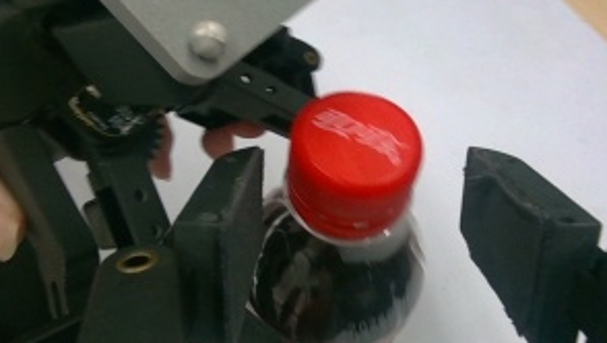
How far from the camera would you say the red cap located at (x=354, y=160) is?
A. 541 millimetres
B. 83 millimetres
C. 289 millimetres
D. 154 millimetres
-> B. 83 millimetres
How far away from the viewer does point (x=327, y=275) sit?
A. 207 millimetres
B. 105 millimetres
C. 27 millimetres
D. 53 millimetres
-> B. 105 millimetres
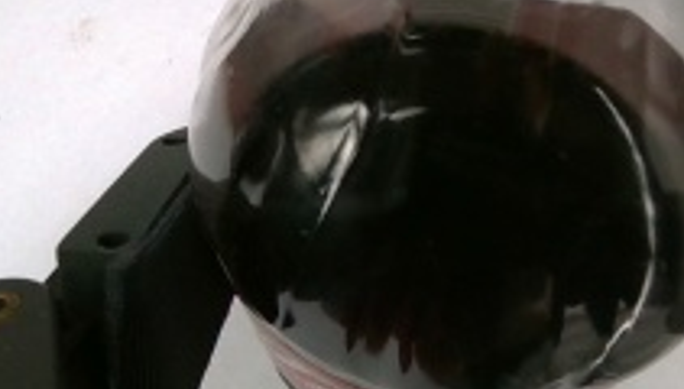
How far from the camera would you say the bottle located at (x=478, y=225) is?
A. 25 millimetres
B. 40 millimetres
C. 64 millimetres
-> C. 64 millimetres
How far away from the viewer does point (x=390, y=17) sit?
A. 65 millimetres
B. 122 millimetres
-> A. 65 millimetres
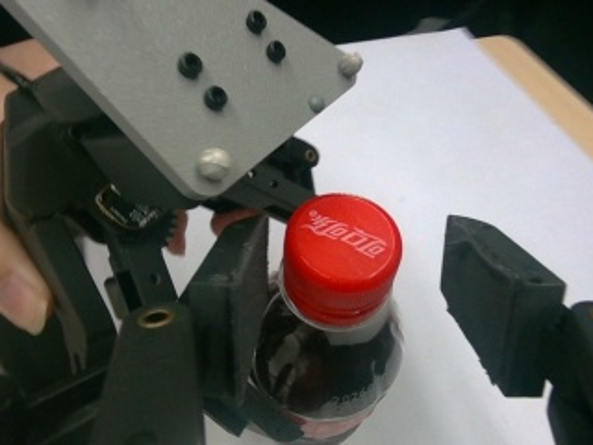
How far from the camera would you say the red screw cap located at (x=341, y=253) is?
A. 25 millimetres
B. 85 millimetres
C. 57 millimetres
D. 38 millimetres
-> B. 85 millimetres
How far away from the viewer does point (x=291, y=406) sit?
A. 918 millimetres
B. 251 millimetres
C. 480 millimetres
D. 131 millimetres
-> D. 131 millimetres
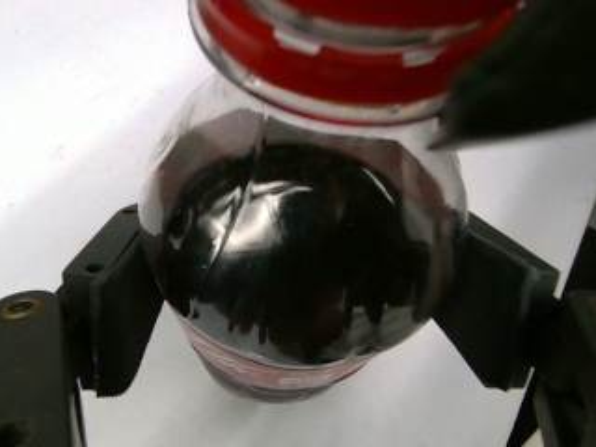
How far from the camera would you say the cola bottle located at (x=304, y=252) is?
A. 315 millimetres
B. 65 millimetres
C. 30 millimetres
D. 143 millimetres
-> B. 65 millimetres
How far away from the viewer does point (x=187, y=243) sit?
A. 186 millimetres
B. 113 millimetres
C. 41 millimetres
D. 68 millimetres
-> D. 68 millimetres
